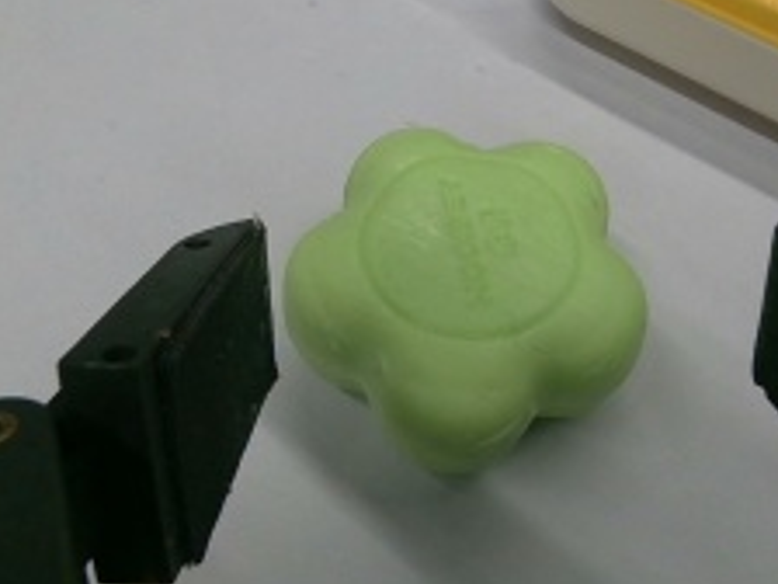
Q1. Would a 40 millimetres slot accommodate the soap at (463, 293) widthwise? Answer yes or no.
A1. No.

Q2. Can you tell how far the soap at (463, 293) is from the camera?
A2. 125 millimetres.

